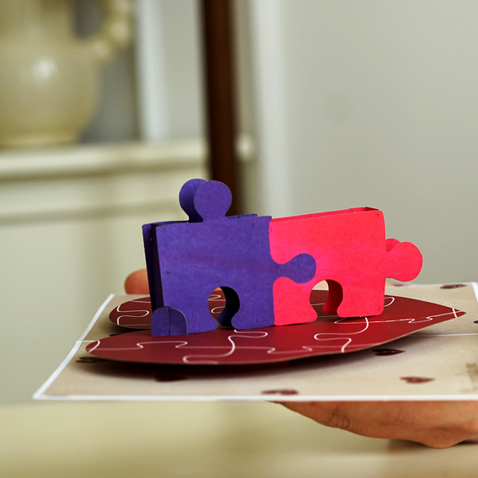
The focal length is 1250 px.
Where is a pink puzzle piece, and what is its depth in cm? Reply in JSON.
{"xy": [339, 263], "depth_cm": 54.9}
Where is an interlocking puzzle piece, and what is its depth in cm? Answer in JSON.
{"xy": [213, 265], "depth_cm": 53.5}
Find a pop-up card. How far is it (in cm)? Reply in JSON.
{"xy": [308, 378], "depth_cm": 47.0}
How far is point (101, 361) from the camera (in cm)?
49.6
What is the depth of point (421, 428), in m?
0.538
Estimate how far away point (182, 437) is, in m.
0.685
